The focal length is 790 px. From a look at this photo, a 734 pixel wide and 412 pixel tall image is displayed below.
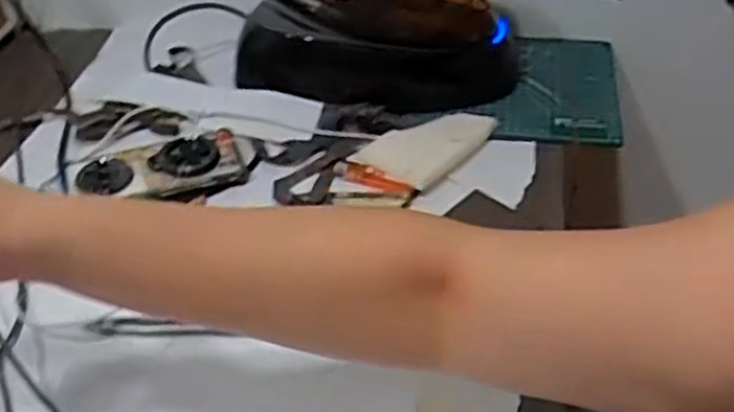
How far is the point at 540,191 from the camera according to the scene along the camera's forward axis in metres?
0.799

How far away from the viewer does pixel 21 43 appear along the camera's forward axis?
915mm

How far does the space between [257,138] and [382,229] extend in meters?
0.426

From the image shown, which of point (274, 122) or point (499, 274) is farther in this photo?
point (274, 122)

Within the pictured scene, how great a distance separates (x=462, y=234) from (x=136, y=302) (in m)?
0.172

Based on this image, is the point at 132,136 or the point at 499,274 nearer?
the point at 499,274

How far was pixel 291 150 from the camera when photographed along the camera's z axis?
30.77 inches

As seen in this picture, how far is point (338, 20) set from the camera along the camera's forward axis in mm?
805

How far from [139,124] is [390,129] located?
27.4 cm

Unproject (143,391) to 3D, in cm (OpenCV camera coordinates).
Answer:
(-15.8, 13.2, 55.2)

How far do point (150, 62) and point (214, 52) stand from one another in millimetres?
93

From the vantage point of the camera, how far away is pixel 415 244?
0.402 meters

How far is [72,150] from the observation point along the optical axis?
81.5 centimetres

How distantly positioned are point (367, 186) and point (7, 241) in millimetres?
405

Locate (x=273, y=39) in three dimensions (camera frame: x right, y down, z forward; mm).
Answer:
(-97, -172, 815)

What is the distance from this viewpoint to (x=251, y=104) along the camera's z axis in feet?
2.709

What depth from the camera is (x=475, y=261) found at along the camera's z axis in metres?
0.393

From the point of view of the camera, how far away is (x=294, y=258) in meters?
0.399

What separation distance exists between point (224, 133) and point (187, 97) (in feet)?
0.279

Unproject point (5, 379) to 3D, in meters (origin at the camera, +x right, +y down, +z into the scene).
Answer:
(-0.255, 0.122, 0.547)
